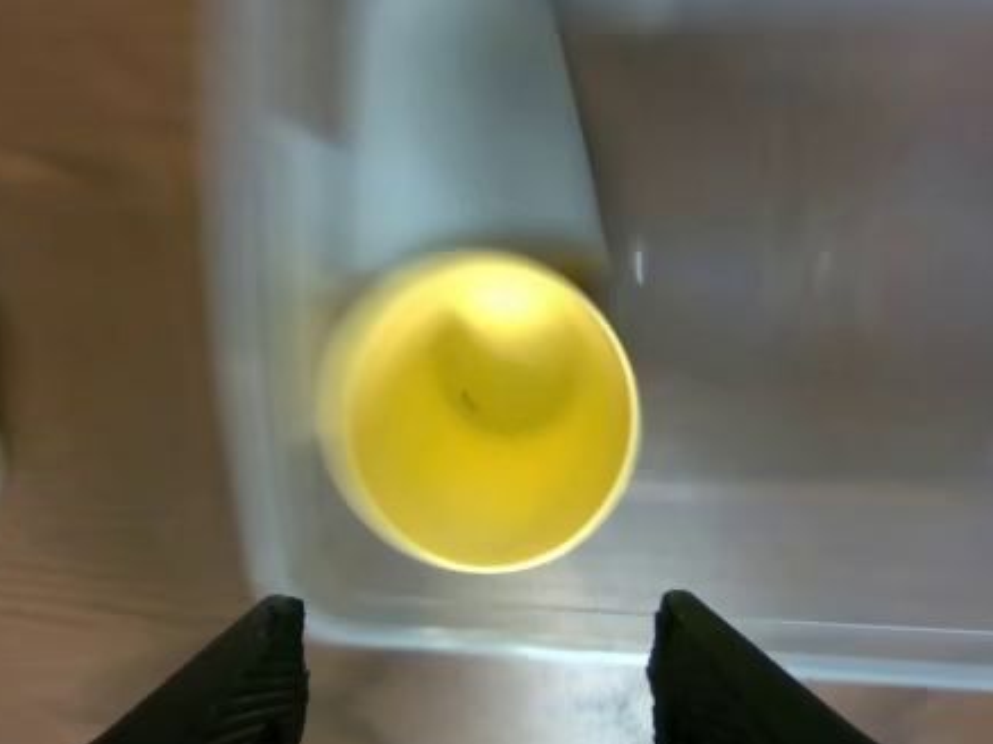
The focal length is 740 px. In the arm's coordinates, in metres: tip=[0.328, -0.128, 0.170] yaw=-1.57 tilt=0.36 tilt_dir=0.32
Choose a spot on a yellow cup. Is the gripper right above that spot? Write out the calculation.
Yellow cup: at (479, 389)
Spot straight below the gripper: (516, 406)
Gap right in the image ~ -0.012 m
Gap up in the image ~ 0.009 m
Image right, in the arm's axes = (cos(yaw), sin(yaw)) = (cos(-1.57), sin(-1.57)) = (0.001, -1.000)
Image up, in the arm's axes = (-sin(yaw), cos(yaw)) = (1.000, 0.001)
Move = gap right * image right + gap up * image up = -0.012 * (0.001, -1.000) + 0.009 * (1.000, 0.001) = (0.009, 0.012) m
Target = tip + move = (0.328, -0.128) + (0.009, 0.012) = (0.337, -0.116) m
Length of the move = sqrt(0.009**2 + 0.012**2) = 0.015 m
Lined up (within 0.02 m)? 0.015 < 0.02, so yes
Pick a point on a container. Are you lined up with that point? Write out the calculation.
Container: at (887, 141)
Spot straight below the gripper: (516, 406)
Gap right in the image ~ 0.123 m
Gap up in the image ~ 0.094 m
Image right, in the arm's axes = (cos(yaw), sin(yaw)) = (cos(-1.57), sin(-1.57)) = (0.001, -1.000)
Image up, in the arm's axes = (-sin(yaw), cos(yaw)) = (1.000, 0.001)
Move = gap right * image right + gap up * image up = 0.123 * (0.001, -1.000) + 0.094 * (1.000, 0.001) = (0.094, -0.123) m
Target = tip + move = (0.328, -0.128) + (0.094, -0.123) = (0.422, -0.251) m
Length of the move = sqrt(0.094**2 + (-0.123)**2) = 0.155 m
Lined up (within 0.02 m)? 0.155 >= 0.02, so no
